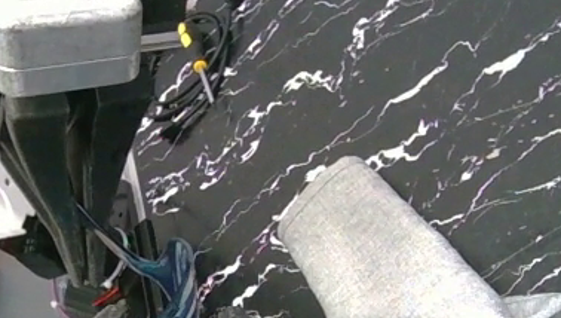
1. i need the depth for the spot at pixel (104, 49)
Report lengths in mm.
183 millimetres.
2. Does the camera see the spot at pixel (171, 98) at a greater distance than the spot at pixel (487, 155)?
Yes.
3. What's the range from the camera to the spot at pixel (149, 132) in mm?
736 millimetres.
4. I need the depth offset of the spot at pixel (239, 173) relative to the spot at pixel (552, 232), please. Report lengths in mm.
203 millimetres.
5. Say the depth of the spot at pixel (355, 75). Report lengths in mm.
565 millimetres.
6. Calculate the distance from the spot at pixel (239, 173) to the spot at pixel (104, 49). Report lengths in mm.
424 millimetres.
